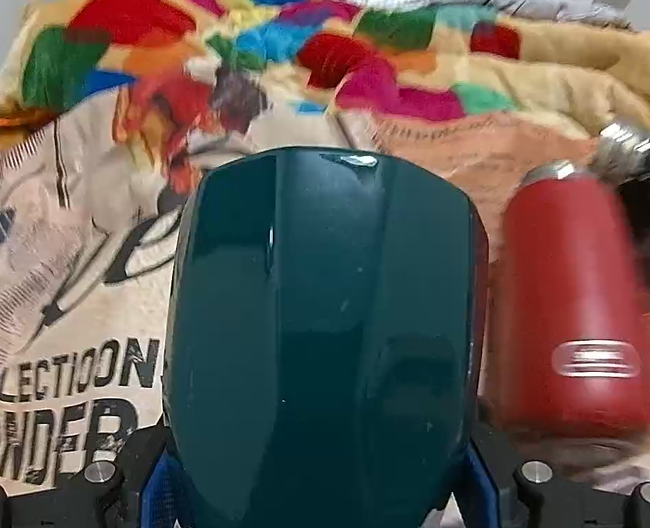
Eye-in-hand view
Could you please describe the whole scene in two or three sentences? A glossy dark teal object with faceted sides fills the middle of the view, between the black and blue parts of a gripper. To its right is a red bottle-like container with a pale oval label, next to something with a shiny silver top. Beneath and behind them is fabric printed with lettering and pictures, along with a cream cloth covered in colourful patches.
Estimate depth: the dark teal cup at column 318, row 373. 2.9 in, roughly.
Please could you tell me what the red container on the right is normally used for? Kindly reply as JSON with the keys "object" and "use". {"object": "red bottle-like container", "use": "holding and carrying drinks"}
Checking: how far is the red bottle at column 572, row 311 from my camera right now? Roughly 4.7 in.
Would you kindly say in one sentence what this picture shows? The picture shows a shiny dark teal object close up between the sides of a gripper, with a red bottle-like container beside it and colourful printed fabrics behind.
